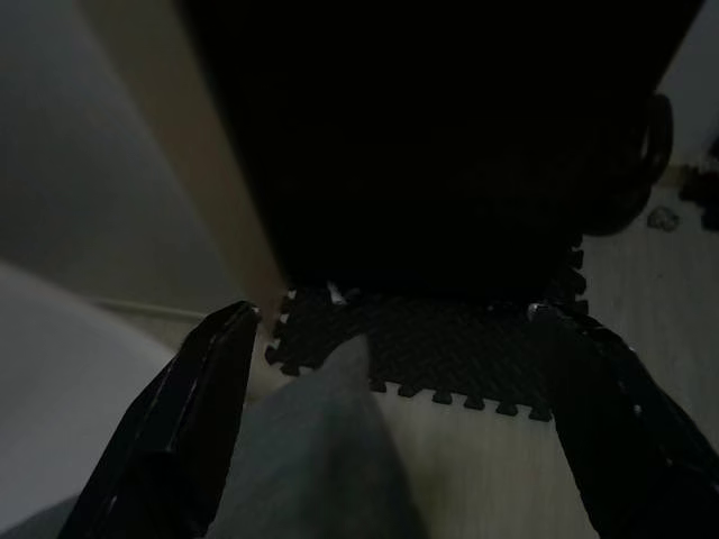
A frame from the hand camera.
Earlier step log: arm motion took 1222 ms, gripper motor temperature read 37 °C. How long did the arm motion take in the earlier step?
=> The arm motion took 1222 ms.
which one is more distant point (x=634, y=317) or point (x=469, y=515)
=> point (x=634, y=317)
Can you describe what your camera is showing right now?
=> A very dim indoor view past two black gripper fingers, with greyish fabric in the foreground, a dark mat with interlocking edges on a pale floor, and a large black shape behind it.
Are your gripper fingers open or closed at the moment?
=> They are open, with a wide gap between them.
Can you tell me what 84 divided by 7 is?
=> It's 12
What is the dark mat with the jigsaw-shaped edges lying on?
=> The pale floor
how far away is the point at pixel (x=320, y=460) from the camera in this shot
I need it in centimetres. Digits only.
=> 28.5
